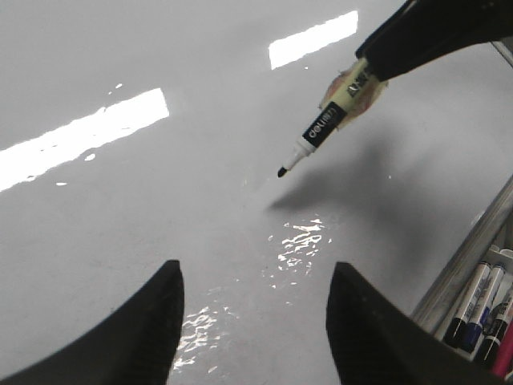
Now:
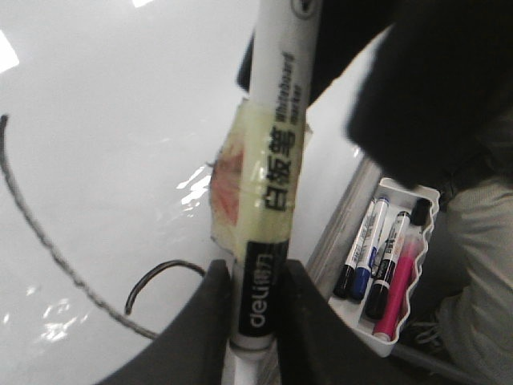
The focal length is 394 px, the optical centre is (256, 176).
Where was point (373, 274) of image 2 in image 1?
[484, 331]
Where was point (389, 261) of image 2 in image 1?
[502, 321]
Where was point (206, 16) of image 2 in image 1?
hidden
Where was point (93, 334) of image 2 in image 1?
[290, 302]
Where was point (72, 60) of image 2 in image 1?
[281, 139]
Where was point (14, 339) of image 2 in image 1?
[253, 294]
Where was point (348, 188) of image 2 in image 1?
[463, 243]
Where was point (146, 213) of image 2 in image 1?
[318, 237]
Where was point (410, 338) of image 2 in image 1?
out of view
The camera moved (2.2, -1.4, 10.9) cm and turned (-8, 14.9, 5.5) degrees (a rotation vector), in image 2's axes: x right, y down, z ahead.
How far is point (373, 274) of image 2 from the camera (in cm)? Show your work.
Same point in image 1: (484, 331)
Lens distortion: small
Without the rotation = (484, 331) rotated by (8, -14.9, -5.5) degrees = (366, 243)
Shift in y = 243 - 274 = -31 px
Pixels from centre = 243 - 176 = 67 px
Depth = (focal length * move down - pixels from centre * move ahead) / shift = (394 * (-1.4) - 67 * 10.9) / (-31) = (-551.6 - 730.3) / (-31) = -1281.9 / (-31) = 41.4 cm
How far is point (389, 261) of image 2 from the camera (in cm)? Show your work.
Same point in image 1: (502, 321)
Lens distortion: small
Without the rotation = (502, 321) rotated by (8, -14.9, -5.5) degrees = (380, 233)
Shift in y = 233 - 261 = -28 px
Pixels from centre = 233 - 176 = 57 px
Depth = (focal length * move down - pixels from centre * move ahead) / shift = (394 * (-1.4) - 57 * 10.9) / (-28) = (-551.6 - 621.3) / (-28) = -1172.9 / (-28) = 41.9 cm
